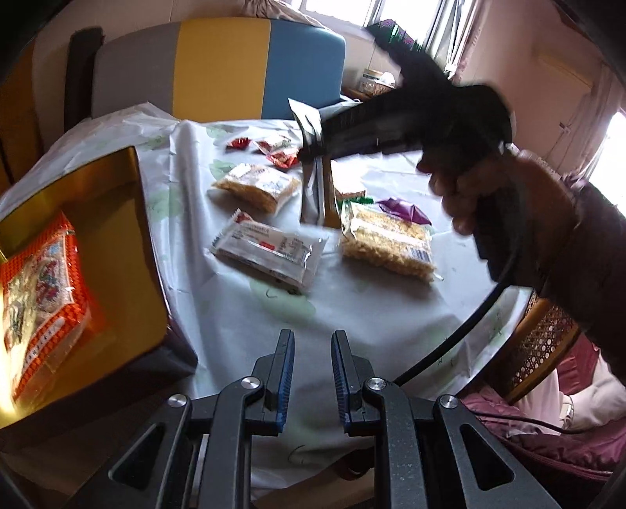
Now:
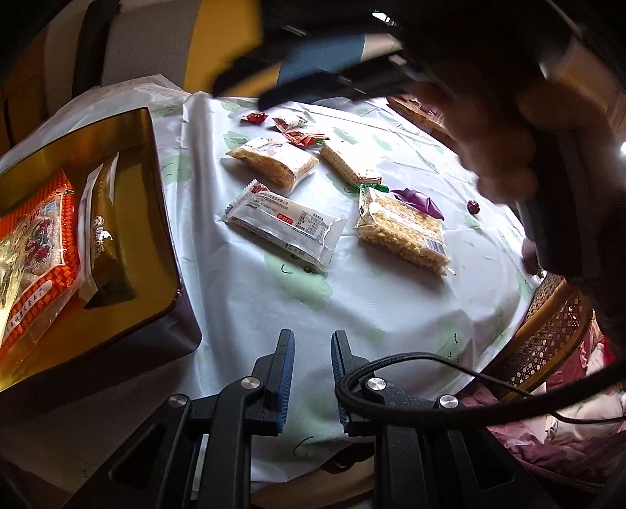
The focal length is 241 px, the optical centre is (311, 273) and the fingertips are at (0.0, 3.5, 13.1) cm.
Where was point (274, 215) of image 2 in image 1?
[257, 243]
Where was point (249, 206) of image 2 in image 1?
[234, 237]
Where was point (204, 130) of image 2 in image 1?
[190, 162]
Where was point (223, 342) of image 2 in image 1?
[217, 365]
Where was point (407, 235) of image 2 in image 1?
[389, 247]
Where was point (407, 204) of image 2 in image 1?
[391, 214]
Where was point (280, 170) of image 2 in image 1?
[262, 197]
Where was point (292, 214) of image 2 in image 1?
[274, 241]
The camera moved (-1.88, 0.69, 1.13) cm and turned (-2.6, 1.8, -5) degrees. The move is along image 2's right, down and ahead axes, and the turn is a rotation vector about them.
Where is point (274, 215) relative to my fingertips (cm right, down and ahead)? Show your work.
In image 1: (257, 243)
Lens distortion: small
With the camera's turn undone = (257, 243) rotated by (2.6, -1.8, 5) degrees = (252, 227)
Parallax in x = 252 - 274 = -22 px
Pixels from centre = 252 - 311 = -59 px
Depth = (focal length × move right - pixels from centre × move ahead) / parallax = (241 × (-1.88) - (-59) × 1.13) / (-22) = (-453.08 - (-66.67)) / (-22) = -386.41 / (-22) = 17.6 cm
Right of the camera ≈ -2.7 cm
Down from the camera ≈ -4.4 cm
From the fingertips = (right, down, depth) - fingertips = (-2.7, -4.4, 17.6) - (0.0, 3.5, 13.1) = (-2.7, -7.9, 4.5) cm
Between the fingers? no
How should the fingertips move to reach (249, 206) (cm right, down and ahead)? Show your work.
In image 1: (234, 237)
Lens distortion: small
With the camera's turn undone = (234, 237) rotated by (2.6, -1.8, 5) degrees = (229, 218)
Parallax in x = 229 - 249 = -20 px
Pixels from centre = 229 - 311 = -82 px
Depth = (focal length × move right - pixels from centre × move ahead) / parallax = (241 × (-1.88) - (-82) × 1.13) / (-20) = (-453.08 - (-92.66)) / (-20) = -360.42 / (-20) = 18.0 cm
Right of the camera ≈ -4.8 cm
Down from the camera ≈ -5.3 cm
From the fingertips = (right, down, depth) - fingertips = (-4.8, -5.3, 18.0) - (0.0, 3.5, 13.1) = (-4.8, -8.8, 4.9) cm
Between the fingers? no
